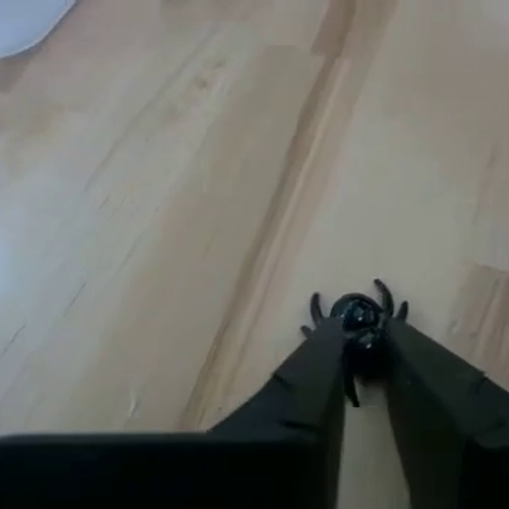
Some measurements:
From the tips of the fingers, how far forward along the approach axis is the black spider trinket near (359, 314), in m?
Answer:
0.009 meters.
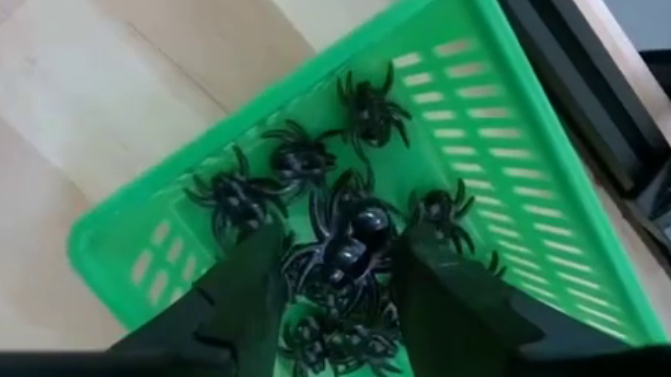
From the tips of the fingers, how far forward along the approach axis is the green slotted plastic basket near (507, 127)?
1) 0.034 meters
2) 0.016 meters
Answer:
1
